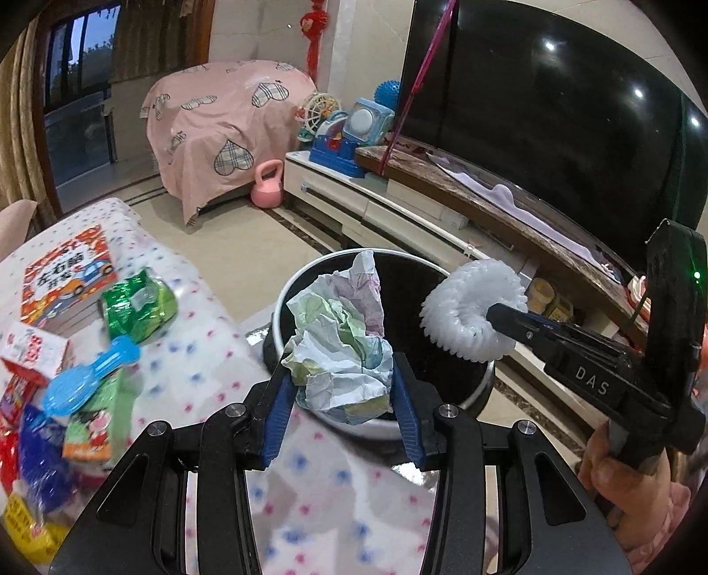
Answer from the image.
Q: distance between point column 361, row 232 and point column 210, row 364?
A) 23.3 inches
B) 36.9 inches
B) 36.9 inches
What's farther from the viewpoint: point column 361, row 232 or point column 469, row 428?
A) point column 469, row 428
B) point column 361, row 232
B) point column 361, row 232
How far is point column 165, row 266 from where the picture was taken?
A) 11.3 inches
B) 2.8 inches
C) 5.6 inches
A) 11.3 inches
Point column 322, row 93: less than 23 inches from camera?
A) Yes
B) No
B) No
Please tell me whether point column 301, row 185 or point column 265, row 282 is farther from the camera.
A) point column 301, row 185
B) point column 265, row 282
A) point column 301, row 185
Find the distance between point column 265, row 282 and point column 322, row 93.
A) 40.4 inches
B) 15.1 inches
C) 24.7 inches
A) 40.4 inches
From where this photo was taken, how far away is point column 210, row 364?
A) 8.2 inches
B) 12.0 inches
A) 8.2 inches
